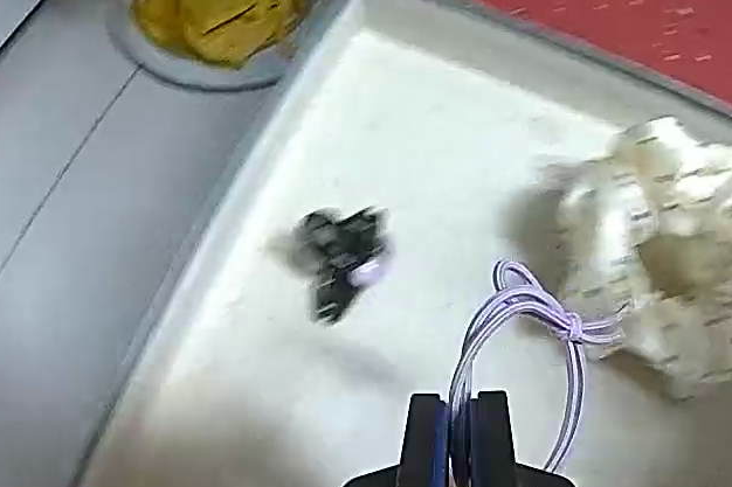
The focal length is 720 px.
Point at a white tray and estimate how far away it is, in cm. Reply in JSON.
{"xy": [425, 108], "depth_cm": 28.7}
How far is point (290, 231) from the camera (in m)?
0.26
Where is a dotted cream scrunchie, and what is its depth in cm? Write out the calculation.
Pixel: (671, 223)
Edge pixels: (620, 346), (711, 144)
Apparent size = sqrt((711 - 620)^2 + (346 - 144)^2) = 222 px
Actual size ≈ 7.7 cm
Depth = focal length * actual size / apparent size = 720 * 7.7 / 222 = 25.0 cm
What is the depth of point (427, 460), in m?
0.10
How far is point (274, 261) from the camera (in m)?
0.25
